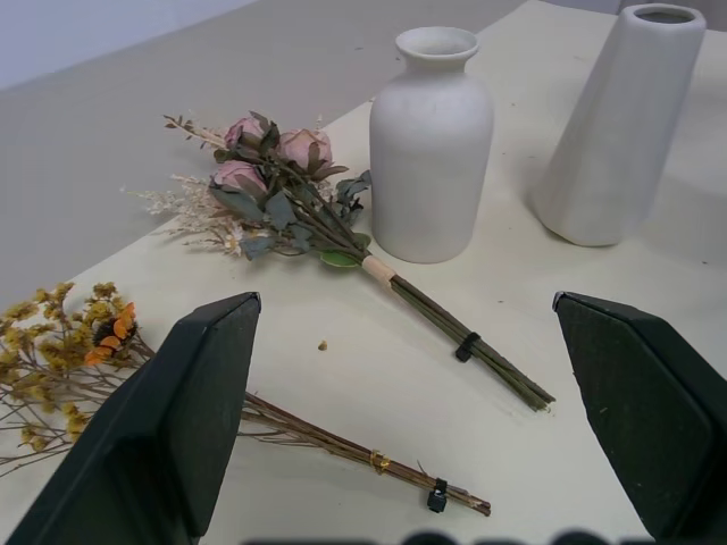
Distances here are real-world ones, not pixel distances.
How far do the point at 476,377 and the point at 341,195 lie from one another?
0.15 meters

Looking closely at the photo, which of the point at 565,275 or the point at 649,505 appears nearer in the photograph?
the point at 649,505

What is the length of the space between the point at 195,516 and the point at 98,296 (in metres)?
0.25

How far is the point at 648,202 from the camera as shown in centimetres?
29.6

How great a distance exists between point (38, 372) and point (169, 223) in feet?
0.48

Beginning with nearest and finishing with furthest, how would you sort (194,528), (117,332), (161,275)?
(194,528)
(117,332)
(161,275)

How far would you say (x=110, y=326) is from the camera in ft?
0.76

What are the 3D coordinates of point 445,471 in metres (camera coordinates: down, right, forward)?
(0.097, 0.040, 0.218)

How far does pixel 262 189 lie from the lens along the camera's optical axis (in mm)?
306

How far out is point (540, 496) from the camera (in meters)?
0.21

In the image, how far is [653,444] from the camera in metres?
0.07

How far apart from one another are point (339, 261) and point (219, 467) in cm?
22.5

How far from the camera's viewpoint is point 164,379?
0.07 m

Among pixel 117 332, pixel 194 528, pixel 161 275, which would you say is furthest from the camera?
pixel 161 275

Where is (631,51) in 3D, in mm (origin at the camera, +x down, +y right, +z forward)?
(-121, 145, 239)

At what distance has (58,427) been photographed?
0.755ft

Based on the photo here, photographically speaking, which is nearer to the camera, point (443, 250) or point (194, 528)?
point (194, 528)

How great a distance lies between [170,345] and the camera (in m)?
0.07

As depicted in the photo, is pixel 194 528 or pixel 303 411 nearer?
pixel 194 528

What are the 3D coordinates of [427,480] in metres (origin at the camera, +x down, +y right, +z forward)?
(0.098, 0.030, 0.210)

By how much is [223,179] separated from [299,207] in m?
0.05

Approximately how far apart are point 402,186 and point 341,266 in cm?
6.6

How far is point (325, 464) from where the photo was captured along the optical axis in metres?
0.22
